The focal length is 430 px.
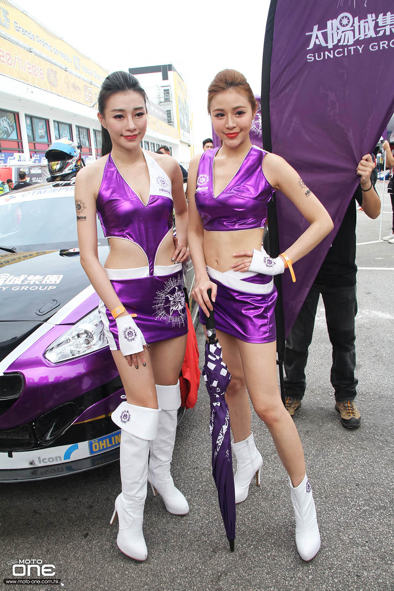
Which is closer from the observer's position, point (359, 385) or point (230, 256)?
point (230, 256)

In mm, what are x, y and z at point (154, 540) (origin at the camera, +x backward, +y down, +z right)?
(-1979, 1129, -196)

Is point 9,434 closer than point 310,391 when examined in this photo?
Yes

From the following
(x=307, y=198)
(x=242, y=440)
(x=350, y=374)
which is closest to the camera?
(x=307, y=198)

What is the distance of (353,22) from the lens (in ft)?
6.80

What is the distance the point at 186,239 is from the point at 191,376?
84 cm

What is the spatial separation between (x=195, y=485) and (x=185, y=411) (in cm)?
80

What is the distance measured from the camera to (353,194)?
2334mm

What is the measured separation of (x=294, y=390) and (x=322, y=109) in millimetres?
1770

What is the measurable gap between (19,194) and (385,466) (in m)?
3.47

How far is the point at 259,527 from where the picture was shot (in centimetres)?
200

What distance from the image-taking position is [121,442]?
1.88 m

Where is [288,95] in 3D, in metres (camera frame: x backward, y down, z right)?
(-2.21, -1.03, 0.47)

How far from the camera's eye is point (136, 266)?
1887 millimetres

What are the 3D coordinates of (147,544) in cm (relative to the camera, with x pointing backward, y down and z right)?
(-196, 114, -23)

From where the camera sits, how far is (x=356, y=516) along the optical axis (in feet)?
6.63

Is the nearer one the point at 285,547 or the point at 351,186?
the point at 285,547

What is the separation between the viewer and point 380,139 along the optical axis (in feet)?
7.61

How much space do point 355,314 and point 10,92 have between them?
18.5 meters

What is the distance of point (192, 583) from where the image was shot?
5.66ft

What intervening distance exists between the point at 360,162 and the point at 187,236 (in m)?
0.99

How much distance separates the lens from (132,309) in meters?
1.90

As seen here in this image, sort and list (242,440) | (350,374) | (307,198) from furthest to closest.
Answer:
(350,374) > (242,440) > (307,198)
